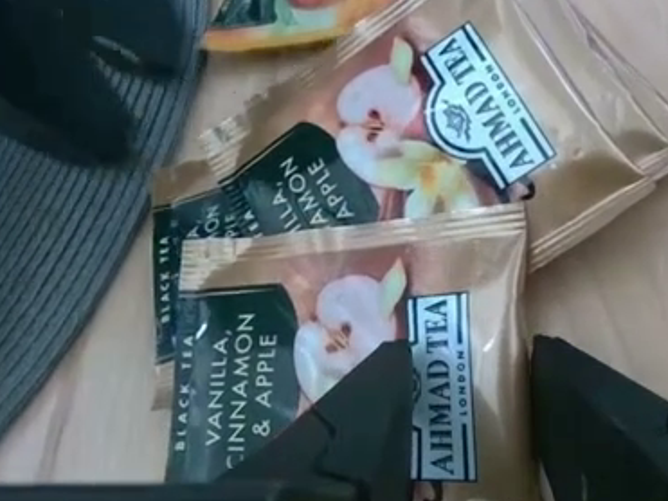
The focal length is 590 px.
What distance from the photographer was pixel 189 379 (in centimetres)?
13.5

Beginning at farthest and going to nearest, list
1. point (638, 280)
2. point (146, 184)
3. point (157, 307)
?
point (146, 184)
point (157, 307)
point (638, 280)

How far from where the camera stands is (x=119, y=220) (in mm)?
174

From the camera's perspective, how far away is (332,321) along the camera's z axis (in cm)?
12.3

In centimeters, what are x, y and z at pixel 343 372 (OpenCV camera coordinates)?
(0.2, 2.5, 12.0)

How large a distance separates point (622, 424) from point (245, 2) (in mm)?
176

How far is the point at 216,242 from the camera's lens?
0.474 feet

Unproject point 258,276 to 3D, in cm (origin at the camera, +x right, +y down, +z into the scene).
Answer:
(-1.6, 0.6, 13.5)

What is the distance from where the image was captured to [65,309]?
0.167 m

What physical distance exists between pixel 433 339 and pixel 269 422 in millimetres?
39

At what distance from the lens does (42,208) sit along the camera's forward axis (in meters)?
0.192

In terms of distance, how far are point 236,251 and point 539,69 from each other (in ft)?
0.258

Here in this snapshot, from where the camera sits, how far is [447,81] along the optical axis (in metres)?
0.125

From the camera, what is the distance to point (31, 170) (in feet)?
0.669

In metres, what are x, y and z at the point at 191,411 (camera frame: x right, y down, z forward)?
(-0.030, 0.035, 0.132)

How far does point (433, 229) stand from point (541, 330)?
30 mm

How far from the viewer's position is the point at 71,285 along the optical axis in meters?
0.170

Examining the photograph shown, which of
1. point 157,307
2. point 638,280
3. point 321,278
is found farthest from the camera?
point 157,307

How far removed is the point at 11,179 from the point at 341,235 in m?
0.134

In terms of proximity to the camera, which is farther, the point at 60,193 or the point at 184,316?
the point at 60,193

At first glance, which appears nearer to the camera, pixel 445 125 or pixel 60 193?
pixel 445 125

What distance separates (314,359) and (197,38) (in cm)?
12.8

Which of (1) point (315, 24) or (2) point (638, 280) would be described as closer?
(2) point (638, 280)
